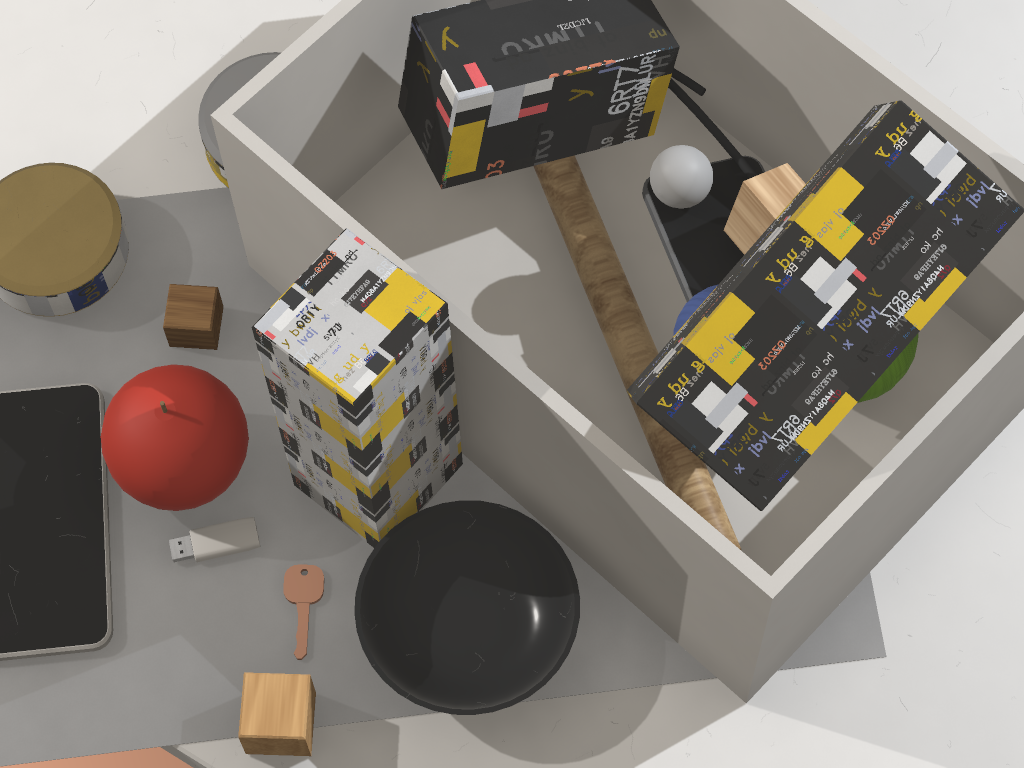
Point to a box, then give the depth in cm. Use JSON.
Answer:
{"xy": [362, 387], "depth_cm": 112.9}

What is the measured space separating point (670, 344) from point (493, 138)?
176 millimetres

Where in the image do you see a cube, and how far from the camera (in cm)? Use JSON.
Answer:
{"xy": [193, 316], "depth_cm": 134.3}

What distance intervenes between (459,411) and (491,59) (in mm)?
187

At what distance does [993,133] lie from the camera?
4.639 feet

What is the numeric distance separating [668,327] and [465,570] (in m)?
0.184

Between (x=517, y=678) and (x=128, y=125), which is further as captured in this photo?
(x=128, y=125)

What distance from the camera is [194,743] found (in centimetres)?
127.2

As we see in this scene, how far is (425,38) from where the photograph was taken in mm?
1268

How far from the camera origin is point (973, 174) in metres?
1.125

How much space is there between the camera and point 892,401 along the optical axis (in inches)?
52.81

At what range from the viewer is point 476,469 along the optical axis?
133.2 cm

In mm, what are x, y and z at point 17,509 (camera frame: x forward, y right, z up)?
(1318, -271, -69)

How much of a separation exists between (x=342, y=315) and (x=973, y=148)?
0.335m

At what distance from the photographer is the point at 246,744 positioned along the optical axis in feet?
4.100

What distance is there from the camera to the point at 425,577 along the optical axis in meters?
1.301

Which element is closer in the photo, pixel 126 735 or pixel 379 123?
pixel 126 735

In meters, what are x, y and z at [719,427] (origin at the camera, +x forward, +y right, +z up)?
(1.132, 0.098, -0.020)
